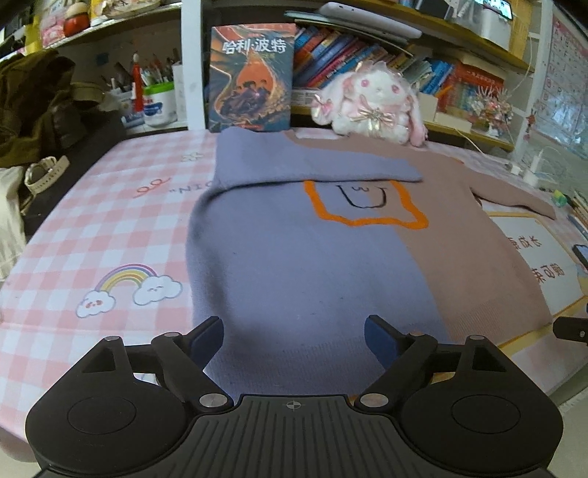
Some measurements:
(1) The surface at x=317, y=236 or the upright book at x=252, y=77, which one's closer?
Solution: the surface at x=317, y=236
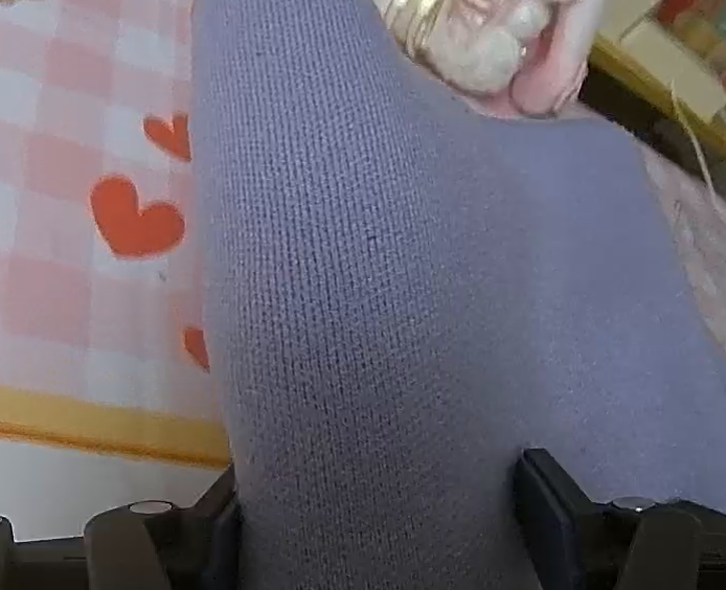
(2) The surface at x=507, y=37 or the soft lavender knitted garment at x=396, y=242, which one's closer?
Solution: the soft lavender knitted garment at x=396, y=242
